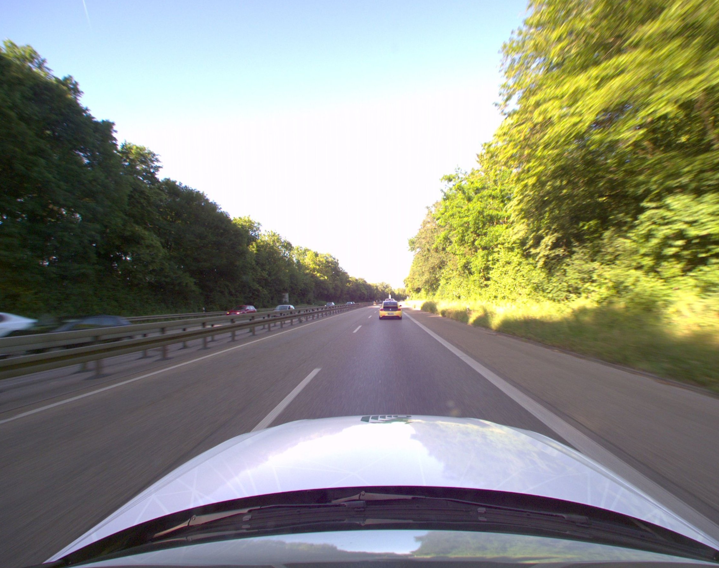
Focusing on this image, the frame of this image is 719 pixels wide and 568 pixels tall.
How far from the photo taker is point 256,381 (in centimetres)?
602

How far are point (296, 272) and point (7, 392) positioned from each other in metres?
71.4

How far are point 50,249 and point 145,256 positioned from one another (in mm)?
6531

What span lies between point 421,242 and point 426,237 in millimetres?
6239

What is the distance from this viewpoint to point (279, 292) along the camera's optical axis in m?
75.3

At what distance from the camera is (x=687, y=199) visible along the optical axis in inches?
306

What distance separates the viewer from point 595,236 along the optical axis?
1473cm

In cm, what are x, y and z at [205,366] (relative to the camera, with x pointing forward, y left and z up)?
(757, 363, -195)

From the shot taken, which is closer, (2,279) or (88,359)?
(88,359)

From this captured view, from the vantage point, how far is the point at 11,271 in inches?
829

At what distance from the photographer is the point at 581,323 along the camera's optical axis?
8.95m

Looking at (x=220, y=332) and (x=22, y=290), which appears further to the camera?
(x=22, y=290)

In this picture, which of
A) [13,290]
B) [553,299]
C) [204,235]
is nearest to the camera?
[553,299]

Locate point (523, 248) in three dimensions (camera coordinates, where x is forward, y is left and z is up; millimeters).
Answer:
(17530, -9658, 2047)

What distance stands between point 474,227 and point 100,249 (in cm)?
3117

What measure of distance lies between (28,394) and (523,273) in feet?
68.1

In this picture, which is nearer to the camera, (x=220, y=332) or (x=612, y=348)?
(x=612, y=348)

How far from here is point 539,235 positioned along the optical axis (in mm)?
16866

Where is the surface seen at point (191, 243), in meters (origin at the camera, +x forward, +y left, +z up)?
(34.79, 17.80, 4.14)

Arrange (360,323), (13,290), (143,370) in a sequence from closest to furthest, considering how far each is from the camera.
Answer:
(143,370), (360,323), (13,290)

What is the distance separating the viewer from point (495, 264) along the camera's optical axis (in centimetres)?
2467

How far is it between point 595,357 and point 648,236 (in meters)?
5.55

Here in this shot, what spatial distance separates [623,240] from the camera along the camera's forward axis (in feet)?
33.7
